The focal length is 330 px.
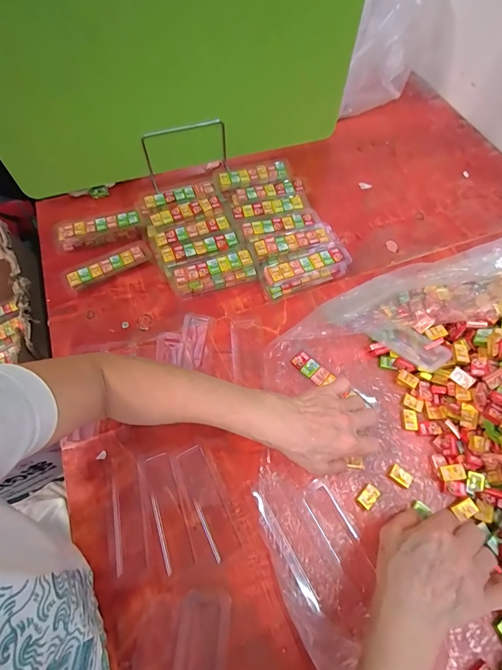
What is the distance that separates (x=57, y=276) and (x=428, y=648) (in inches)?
24.90

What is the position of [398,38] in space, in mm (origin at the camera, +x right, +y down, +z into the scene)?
(303, -609, 682)

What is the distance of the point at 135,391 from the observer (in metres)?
0.336

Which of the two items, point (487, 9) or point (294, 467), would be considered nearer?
point (294, 467)

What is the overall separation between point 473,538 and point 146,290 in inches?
20.29

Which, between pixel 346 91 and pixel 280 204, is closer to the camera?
pixel 280 204

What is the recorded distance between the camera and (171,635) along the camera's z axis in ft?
1.093

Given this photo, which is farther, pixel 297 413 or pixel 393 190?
pixel 393 190

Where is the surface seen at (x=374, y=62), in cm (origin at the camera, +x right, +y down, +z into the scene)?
(26.1, -57.6, 70.4)

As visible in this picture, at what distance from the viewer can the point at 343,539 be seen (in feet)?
1.233

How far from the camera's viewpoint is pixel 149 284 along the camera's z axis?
1.756ft

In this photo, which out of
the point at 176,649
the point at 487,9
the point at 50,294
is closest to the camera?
the point at 176,649

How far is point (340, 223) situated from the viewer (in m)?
0.590

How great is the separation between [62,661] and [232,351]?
0.337m

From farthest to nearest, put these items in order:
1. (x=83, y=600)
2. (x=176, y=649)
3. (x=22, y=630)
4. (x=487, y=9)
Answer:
(x=487, y=9), (x=176, y=649), (x=83, y=600), (x=22, y=630)

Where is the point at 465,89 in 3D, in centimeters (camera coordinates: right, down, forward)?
(46.7, -53.5, 72.5)

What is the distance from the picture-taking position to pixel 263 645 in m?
0.332

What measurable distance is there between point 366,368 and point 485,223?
1.304 feet

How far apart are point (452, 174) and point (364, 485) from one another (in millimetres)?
629

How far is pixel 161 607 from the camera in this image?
0.342 meters

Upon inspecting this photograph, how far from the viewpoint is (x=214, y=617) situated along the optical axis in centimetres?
34.2

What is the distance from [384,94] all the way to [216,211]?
1.752 ft

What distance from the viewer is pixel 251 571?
0.361 meters
